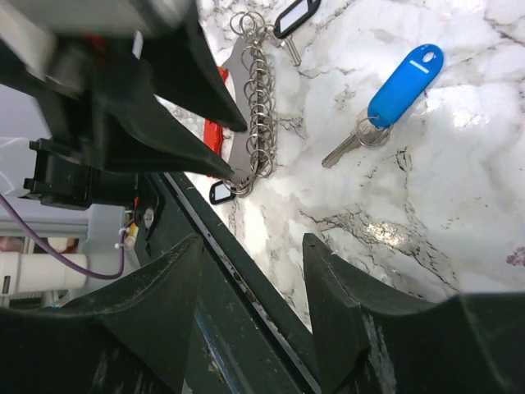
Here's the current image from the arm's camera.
Would the left-right distance between the blue plastic tag at (420,67) and the small black tag at (289,18) start shrinking if the blue plastic tag at (420,67) rolled toward the right of the picture? Return JSON.
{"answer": "no"}
If the small black tag at (289,18) were moved halfway toward the blue plastic tag at (420,67), would it then be left of the blue plastic tag at (420,67) in the camera's view? Return JSON.
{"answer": "yes"}
